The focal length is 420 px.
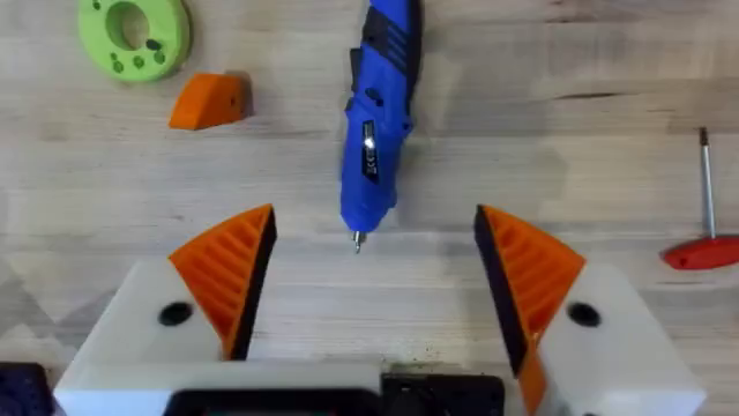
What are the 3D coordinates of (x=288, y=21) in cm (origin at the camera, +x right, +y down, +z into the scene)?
(-7.3, -15.1, 35.5)

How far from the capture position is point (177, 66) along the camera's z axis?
1.195ft

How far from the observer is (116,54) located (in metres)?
0.354

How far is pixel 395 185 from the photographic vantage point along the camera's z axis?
36.0cm

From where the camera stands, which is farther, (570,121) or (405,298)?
(405,298)

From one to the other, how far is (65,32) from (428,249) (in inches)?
14.85

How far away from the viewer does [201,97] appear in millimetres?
306

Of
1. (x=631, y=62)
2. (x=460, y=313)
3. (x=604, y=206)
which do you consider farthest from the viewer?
(x=460, y=313)

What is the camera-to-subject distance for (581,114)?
0.360 m

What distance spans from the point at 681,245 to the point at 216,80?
42.5 cm

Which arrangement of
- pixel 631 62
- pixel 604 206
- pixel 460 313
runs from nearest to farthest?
pixel 631 62 < pixel 604 206 < pixel 460 313

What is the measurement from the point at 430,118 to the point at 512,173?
0.089 metres

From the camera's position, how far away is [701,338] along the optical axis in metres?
0.407

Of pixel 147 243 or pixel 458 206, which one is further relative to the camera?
pixel 147 243

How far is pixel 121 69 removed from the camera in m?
0.358

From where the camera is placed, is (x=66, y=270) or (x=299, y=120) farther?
(x=66, y=270)

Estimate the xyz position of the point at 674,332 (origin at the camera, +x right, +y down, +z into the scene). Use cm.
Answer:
(29.0, 12.7, 40.8)

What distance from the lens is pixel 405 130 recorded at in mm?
344

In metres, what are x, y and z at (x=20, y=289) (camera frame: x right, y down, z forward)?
(-0.372, 0.093, 0.443)

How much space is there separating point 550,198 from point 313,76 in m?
0.236

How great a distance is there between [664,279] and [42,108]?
599mm

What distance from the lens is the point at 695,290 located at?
39.5 centimetres

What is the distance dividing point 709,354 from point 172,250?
0.537 m
